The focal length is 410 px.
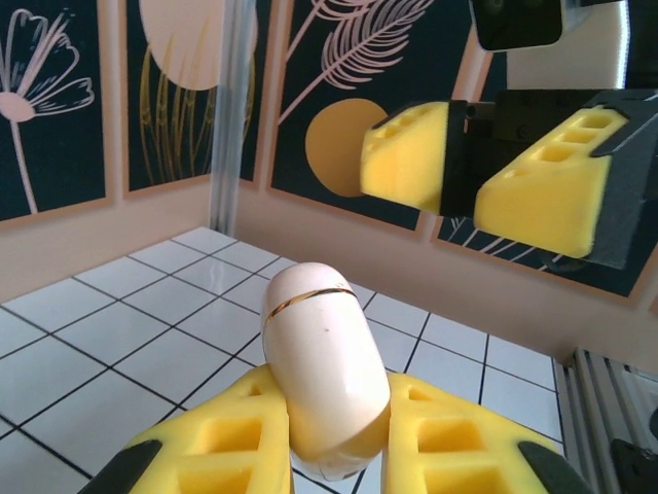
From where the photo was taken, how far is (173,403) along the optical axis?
43.2 centimetres

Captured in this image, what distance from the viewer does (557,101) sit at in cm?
17.7

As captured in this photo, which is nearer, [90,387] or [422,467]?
[422,467]

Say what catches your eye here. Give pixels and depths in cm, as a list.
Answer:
- pale charging case [324, 381]: 7.3 cm

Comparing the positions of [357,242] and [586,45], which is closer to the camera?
[586,45]

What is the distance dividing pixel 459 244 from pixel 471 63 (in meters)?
0.296

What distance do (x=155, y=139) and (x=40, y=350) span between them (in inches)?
14.62

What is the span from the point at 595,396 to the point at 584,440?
10.5 cm

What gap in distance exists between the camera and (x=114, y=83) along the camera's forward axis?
57.8 centimetres

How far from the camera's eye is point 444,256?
73.7 centimetres

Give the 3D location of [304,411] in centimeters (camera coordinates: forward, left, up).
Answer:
(7.2, 0.4, -2.9)

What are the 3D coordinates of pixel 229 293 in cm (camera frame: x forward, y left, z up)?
(64.6, 15.4, -7.1)

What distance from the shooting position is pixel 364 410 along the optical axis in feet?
0.235

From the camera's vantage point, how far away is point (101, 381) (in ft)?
1.447

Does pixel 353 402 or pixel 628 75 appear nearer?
pixel 353 402

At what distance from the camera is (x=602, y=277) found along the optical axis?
643 mm

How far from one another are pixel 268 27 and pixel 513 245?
1.915 ft

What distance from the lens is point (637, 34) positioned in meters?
0.204
